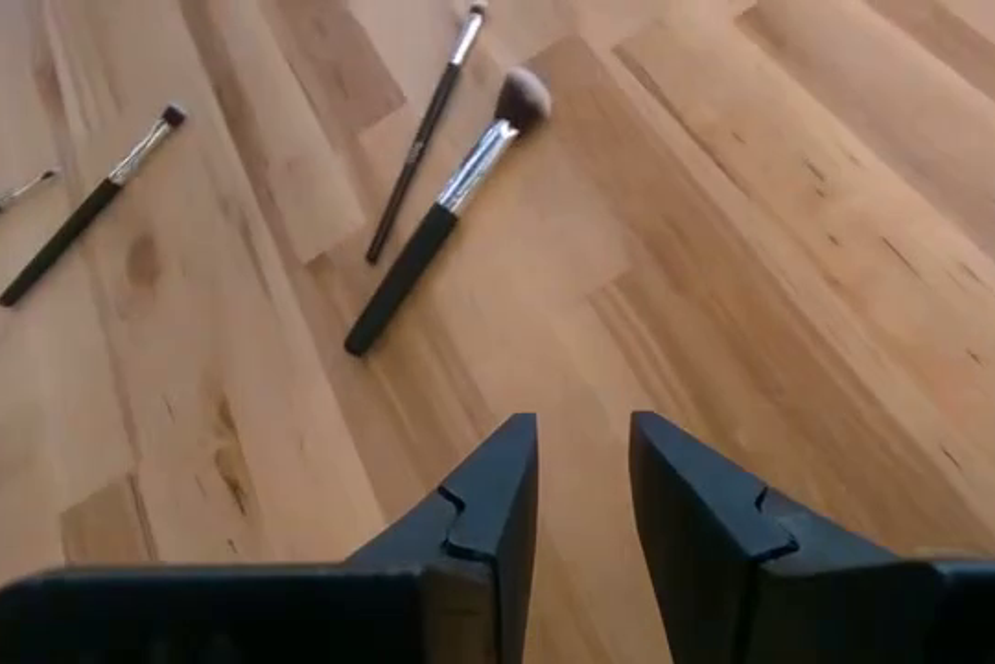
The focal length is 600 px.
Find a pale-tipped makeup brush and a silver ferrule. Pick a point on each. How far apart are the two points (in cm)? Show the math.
Pale-tipped makeup brush: at (524, 100), depth ≈ 25.4 cm
Silver ferrule: at (498, 135), depth ≈ 25.2 cm
Offset in the image plane ≈ 1.9 cm
Depth offset = 25.4 - 25.2 = 0.2 cm
Total distance = √(offset in the image plane² + depth offset²) = √(1.9² + 0.2²) = 1.9 cm
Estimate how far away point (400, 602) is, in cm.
3.5
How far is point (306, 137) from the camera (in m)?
0.290
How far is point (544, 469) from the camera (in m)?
0.206
